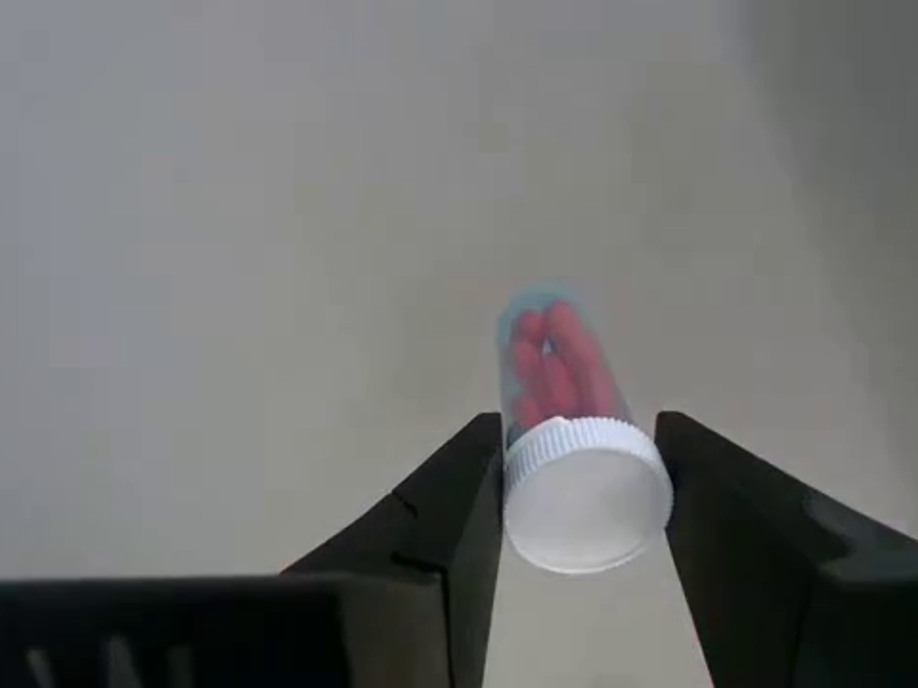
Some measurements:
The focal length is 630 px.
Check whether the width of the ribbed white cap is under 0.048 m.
yes
